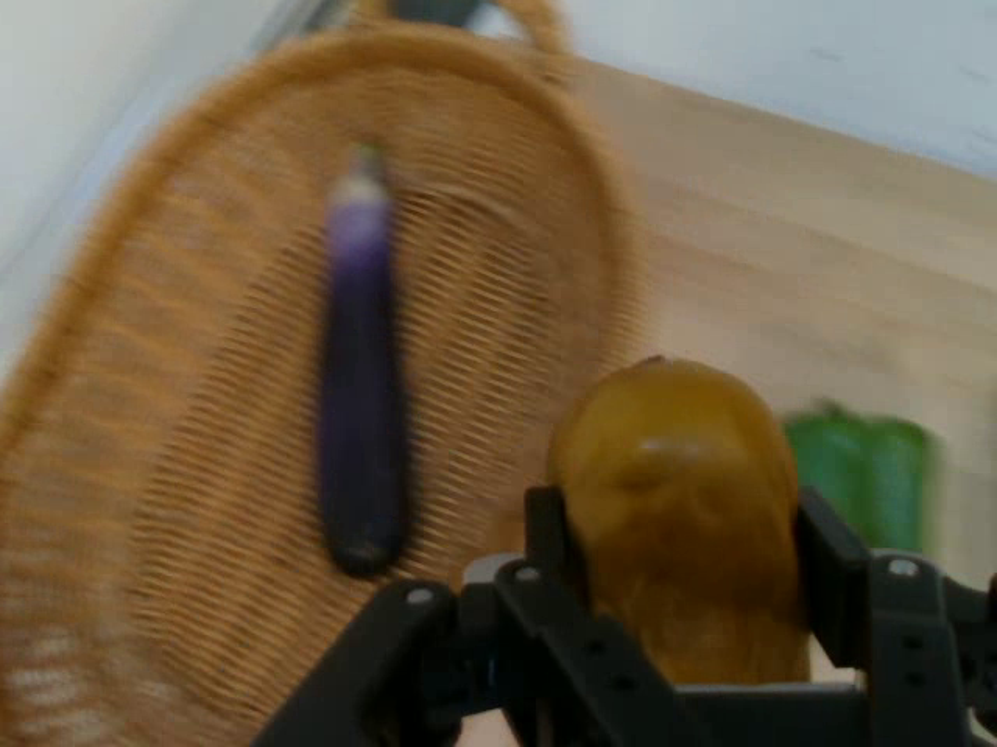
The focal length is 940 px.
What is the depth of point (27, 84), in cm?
55.4
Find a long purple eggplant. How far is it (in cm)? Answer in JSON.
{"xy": [360, 419], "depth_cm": 40.6}
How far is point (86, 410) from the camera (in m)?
0.439
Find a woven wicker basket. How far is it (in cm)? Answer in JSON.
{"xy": [204, 512], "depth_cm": 44.1}
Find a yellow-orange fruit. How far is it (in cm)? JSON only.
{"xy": [679, 500], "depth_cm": 16.0}
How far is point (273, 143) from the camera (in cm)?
43.9
